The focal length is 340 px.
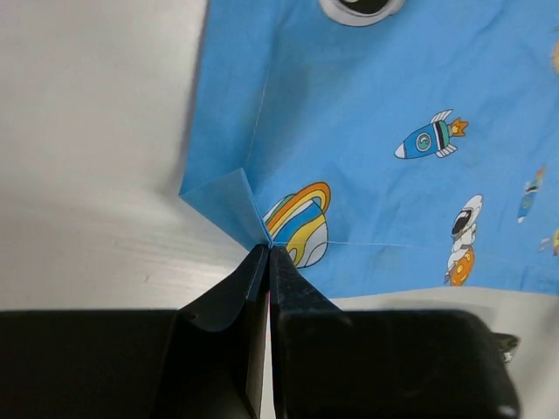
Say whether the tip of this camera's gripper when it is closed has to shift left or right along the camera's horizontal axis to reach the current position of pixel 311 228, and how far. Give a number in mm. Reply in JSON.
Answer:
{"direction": "right", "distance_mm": 23}

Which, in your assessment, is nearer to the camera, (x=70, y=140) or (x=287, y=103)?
(x=70, y=140)

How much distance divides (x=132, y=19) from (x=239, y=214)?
9.3 centimetres

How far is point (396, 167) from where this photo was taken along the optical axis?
22.1 centimetres

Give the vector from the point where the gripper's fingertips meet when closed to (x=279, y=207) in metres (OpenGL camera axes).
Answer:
(0.005, 0.020, -0.039)

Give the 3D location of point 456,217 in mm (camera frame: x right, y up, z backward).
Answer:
(136, -3, -265)

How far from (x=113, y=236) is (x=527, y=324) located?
464 millimetres

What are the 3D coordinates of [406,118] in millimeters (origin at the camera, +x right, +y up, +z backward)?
(77, 60, -211)

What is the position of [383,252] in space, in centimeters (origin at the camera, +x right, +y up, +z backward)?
(7.2, -2.7, -24.2)

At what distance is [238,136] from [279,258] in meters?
0.076

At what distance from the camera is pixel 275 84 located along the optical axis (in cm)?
17.0

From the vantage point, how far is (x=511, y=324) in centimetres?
38.8

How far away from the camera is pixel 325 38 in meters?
0.172

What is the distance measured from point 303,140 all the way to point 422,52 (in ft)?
0.305

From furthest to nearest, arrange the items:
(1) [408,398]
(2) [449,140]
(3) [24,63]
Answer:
(2) [449,140]
(3) [24,63]
(1) [408,398]

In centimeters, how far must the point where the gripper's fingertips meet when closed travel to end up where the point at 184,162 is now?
6.2

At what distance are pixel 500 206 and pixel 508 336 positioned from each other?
0.655ft

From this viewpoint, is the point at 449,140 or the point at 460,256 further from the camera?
the point at 460,256

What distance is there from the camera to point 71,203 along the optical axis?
0.496 feet

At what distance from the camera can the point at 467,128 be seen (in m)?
0.237

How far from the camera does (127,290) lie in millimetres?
175

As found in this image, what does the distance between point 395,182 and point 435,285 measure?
110 mm

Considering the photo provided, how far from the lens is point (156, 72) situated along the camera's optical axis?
14.9 centimetres

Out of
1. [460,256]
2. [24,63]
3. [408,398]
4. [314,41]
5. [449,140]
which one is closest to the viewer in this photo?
[408,398]

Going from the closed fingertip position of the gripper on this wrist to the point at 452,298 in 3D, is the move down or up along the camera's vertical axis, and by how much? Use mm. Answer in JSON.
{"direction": "down", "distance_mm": 61}

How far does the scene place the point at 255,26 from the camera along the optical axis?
0.158 m

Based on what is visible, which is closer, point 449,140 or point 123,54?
point 123,54
